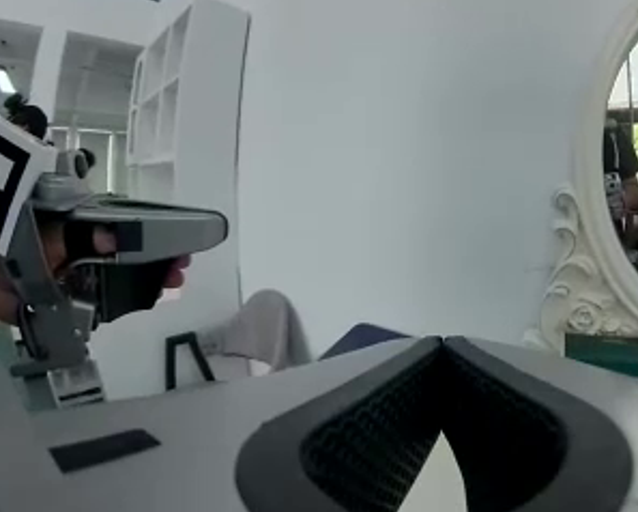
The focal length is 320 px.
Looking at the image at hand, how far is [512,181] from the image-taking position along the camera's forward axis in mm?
530

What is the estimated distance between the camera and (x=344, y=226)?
0.906m

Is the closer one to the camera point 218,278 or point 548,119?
point 548,119

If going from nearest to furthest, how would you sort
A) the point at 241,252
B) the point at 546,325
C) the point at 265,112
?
the point at 546,325 < the point at 265,112 < the point at 241,252

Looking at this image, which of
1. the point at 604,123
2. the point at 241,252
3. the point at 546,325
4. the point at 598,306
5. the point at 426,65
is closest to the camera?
the point at 604,123

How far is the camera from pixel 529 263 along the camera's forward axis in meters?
0.539

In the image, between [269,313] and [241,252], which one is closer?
[269,313]

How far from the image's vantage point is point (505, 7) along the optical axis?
17.70 inches

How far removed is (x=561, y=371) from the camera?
0.074 meters

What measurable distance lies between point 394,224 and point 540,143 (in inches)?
15.58

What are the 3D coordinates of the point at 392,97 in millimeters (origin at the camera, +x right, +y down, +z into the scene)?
(158, -378, 713)

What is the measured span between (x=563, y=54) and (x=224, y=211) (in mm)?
1258

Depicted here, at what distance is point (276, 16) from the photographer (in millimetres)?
1055

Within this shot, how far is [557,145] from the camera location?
0.445 meters

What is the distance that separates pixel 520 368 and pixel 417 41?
77.6cm

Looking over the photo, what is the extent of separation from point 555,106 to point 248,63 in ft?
3.872

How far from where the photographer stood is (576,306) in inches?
18.00

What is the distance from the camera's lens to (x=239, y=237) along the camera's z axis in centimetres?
138.3

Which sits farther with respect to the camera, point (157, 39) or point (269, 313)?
point (157, 39)

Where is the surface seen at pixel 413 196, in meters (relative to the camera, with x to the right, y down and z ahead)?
(0.210, -0.132, 0.717)

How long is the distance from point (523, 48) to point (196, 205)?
119.1 centimetres

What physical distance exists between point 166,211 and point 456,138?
1.890ft

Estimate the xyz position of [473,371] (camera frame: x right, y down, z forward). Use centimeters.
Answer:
(4.3, 3.6, 9.0)
